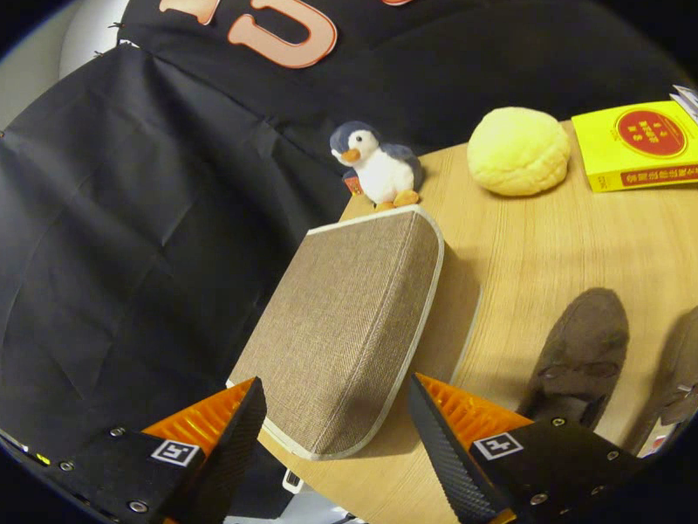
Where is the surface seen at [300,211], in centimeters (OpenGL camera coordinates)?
(-17.2, 20.6, -100.0)

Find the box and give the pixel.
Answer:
[344,324]

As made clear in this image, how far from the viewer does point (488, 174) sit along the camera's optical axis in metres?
0.357

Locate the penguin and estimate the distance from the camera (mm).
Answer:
[379, 167], 533 mm

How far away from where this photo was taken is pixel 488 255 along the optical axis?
37.7cm

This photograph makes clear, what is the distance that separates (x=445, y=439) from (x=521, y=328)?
0.258 metres

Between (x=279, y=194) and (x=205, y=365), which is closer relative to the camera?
(x=205, y=365)

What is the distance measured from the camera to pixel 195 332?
77.4cm

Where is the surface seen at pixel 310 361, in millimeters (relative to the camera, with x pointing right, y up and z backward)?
(-32, -96, -226)

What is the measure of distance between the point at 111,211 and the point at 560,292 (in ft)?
3.460

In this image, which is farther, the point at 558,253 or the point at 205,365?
the point at 205,365

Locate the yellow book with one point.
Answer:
[645, 147]

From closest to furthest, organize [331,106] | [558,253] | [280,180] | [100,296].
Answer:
1. [558,253]
2. [100,296]
3. [331,106]
4. [280,180]

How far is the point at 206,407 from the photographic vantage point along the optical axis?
9.9cm

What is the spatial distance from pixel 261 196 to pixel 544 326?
923mm

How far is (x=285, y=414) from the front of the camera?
20.2 centimetres

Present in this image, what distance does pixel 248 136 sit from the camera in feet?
2.828

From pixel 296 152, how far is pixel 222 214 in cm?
36.5

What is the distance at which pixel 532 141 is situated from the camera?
29.1cm

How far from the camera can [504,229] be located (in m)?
0.379
